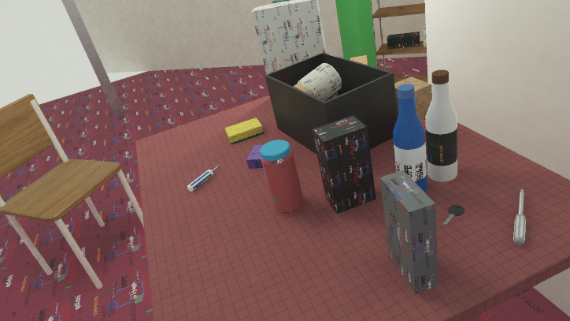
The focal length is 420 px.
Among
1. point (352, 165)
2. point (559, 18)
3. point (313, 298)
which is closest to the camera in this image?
point (313, 298)

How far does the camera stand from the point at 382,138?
1049 millimetres

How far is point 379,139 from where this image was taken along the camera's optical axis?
3.432 ft

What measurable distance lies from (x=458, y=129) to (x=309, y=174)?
1.277 ft

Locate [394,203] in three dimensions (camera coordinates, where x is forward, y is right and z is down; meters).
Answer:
(0.621, 0.163, 0.063)

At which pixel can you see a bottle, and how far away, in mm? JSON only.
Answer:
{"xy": [410, 138], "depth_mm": 783}

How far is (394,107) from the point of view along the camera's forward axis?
3.378ft

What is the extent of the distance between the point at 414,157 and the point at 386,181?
0.193 meters

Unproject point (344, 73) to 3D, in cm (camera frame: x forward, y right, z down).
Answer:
(116.5, 16.6, -24.2)

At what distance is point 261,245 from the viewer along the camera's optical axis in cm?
82.9

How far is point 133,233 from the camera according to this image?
2.375 m

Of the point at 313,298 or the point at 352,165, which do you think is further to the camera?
the point at 352,165

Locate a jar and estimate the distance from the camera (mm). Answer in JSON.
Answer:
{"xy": [282, 175], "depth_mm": 844}

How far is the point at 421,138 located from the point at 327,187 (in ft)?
0.692

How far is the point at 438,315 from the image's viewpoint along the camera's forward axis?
0.618 metres

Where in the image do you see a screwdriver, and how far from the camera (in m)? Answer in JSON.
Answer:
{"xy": [520, 222], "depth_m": 0.716}

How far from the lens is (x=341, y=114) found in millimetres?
957

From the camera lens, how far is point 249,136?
4.026ft

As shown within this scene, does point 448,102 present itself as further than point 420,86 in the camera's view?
No

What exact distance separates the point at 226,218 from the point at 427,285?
1.479 feet
